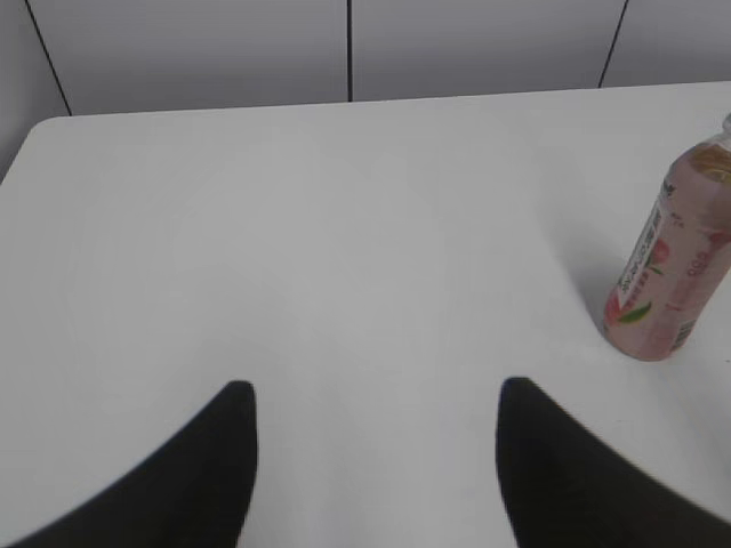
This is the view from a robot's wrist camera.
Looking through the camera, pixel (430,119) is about 29 inches away.
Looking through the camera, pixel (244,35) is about 31 inches away.
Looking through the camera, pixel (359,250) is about 22 inches away.
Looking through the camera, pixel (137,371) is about 17 inches away.
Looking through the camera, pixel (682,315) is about 16 inches away.
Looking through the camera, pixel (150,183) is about 25 inches away.
